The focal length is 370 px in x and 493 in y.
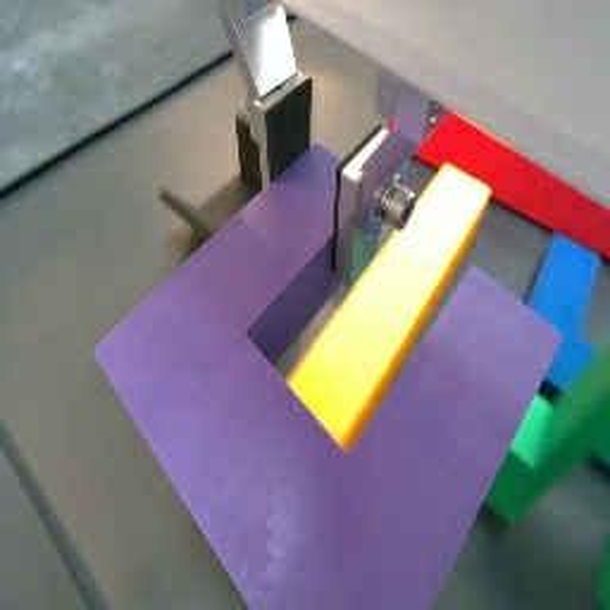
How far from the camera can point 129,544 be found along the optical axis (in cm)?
19.3

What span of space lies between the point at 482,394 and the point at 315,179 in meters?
0.08

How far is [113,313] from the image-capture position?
0.27 m

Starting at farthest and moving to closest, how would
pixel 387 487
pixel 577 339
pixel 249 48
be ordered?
pixel 577 339, pixel 249 48, pixel 387 487

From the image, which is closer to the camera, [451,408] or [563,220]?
[451,408]

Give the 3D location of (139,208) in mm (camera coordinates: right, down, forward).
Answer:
(-139, -63, 324)

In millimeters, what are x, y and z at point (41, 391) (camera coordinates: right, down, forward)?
(-165, 42, 237)

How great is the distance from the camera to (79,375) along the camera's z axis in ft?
0.80

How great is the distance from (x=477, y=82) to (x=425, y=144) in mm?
306

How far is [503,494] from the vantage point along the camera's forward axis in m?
0.19

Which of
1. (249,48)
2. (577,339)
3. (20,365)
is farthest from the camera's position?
(20,365)

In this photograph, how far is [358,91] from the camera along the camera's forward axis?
0.42m

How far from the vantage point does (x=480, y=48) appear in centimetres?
6.1

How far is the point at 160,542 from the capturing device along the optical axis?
0.19 metres

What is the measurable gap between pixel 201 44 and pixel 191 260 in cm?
38.1

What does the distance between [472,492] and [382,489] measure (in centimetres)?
2.4

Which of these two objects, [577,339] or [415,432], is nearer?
[415,432]

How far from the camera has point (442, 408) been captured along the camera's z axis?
0.11 metres

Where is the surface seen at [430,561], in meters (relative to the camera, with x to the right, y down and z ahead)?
(0.032, 0.047, 0.090)

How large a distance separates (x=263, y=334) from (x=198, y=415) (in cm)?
3.2

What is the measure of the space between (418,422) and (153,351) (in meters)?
0.08

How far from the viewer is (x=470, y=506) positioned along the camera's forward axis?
3.74 inches
